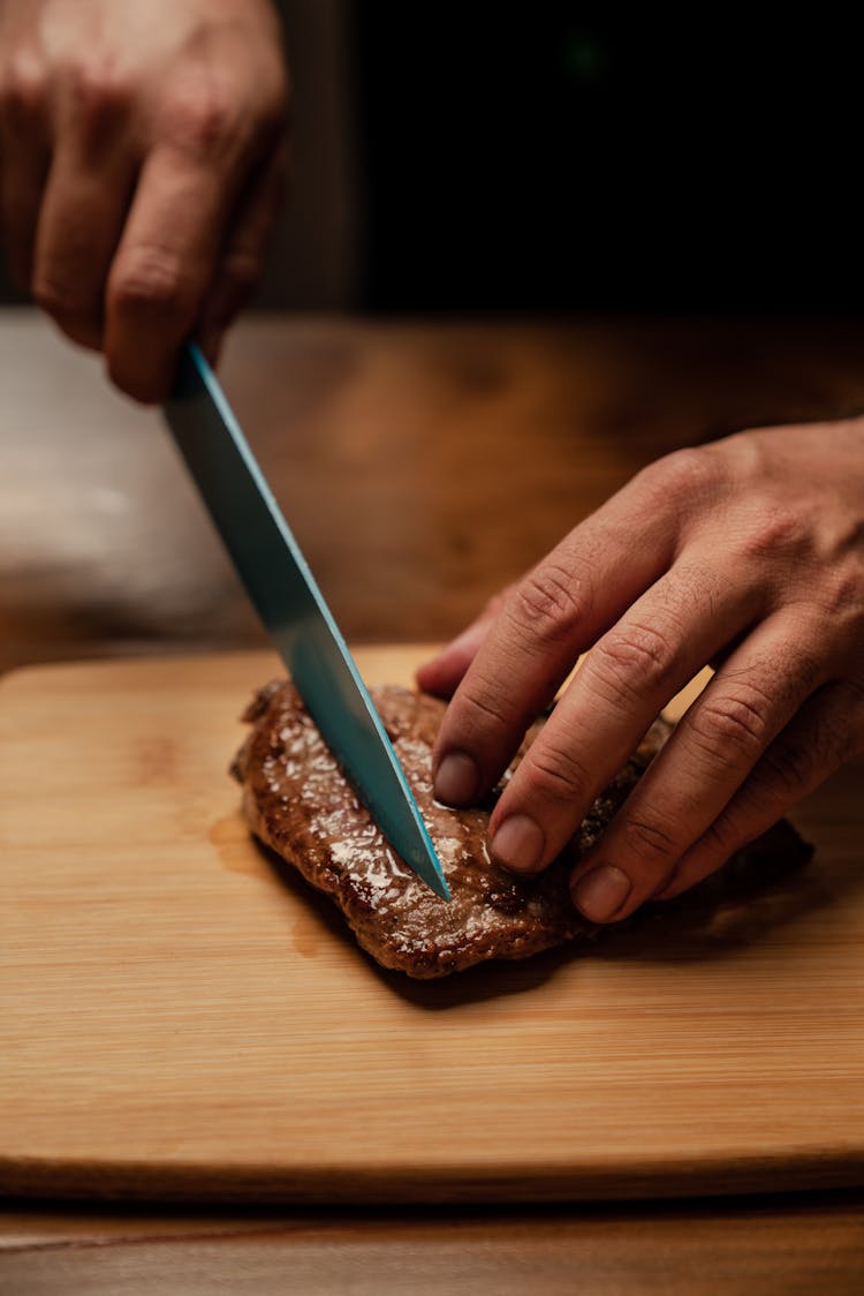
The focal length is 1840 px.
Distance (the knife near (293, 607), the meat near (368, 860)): 76 mm.
